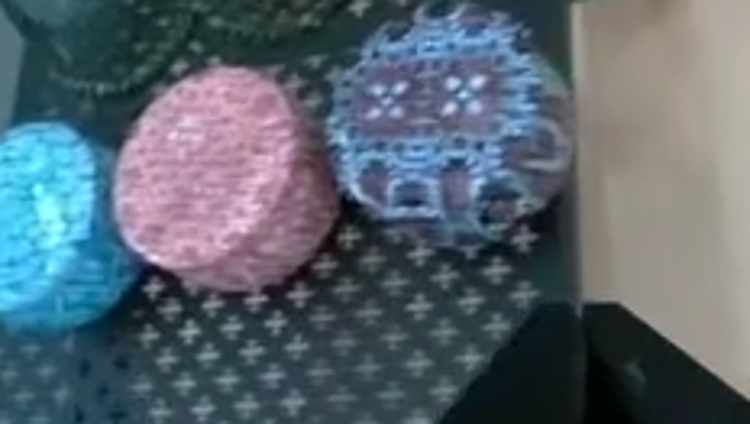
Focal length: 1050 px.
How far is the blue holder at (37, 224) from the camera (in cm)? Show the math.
Actual size ≈ 6.4 cm
Opposite edges: (0, 134), (55, 330)
Size in pixels = √((55 − 0)² + (330 − 134)²) = 204 px
Depth = focal length × actual size ÷ size in pixels = 1050 × 6.4 ÷ 204 = 32.9 cm
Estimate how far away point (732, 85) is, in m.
0.429
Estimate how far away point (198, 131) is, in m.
0.298
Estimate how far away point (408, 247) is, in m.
0.302
